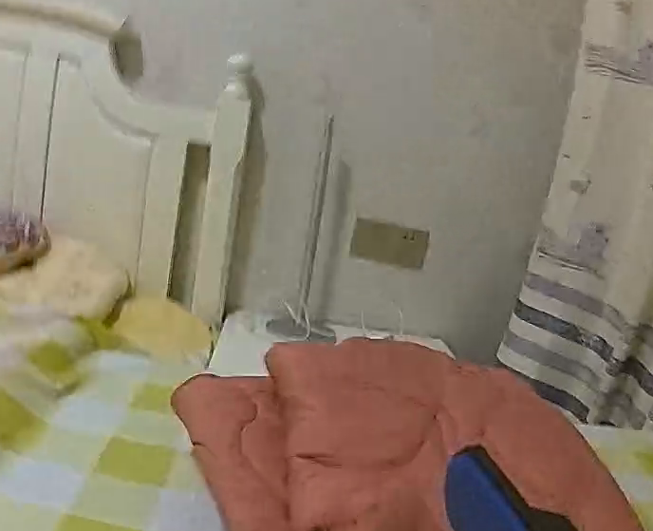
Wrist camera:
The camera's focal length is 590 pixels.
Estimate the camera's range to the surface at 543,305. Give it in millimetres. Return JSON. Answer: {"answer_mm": 1086}
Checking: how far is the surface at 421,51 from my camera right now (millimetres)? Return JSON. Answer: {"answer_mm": 1262}
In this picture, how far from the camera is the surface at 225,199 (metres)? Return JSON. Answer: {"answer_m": 1.241}
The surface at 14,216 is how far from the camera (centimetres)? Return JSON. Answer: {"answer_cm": 110.3}
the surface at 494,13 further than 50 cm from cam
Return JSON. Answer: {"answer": true}
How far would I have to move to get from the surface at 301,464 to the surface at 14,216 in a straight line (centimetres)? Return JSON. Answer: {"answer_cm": 105.7}
